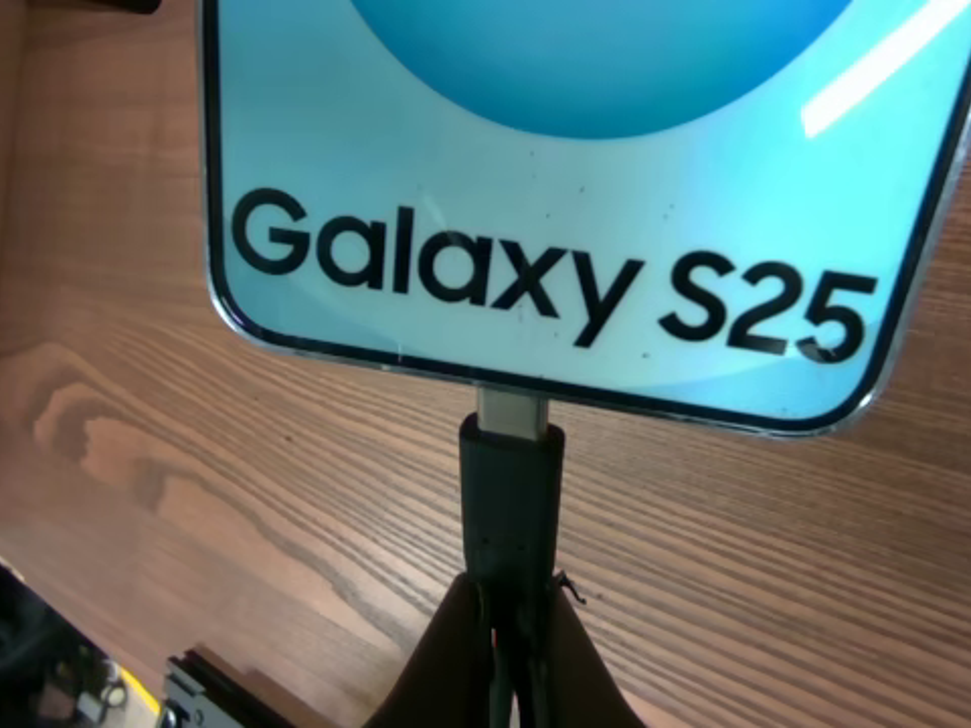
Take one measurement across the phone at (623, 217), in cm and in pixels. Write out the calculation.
Real size ≈ 7.1 cm
Edges: (207, 217), (943, 217)
Size in pixels = 943 − 207 = 736 px
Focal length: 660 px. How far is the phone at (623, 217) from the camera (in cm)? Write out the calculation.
Distance = focal length × real size ÷ size in pixels = 660 × 7.1 ÷ 736 = 6.4 cm
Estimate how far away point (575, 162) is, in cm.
6.1
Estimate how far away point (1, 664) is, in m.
1.700
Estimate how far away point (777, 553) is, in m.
0.273
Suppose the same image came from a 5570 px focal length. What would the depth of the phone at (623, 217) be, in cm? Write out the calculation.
Distance = focal length × real size ÷ size in pixels = 5570 × 7.1 ÷ 736 = 53.7 cm
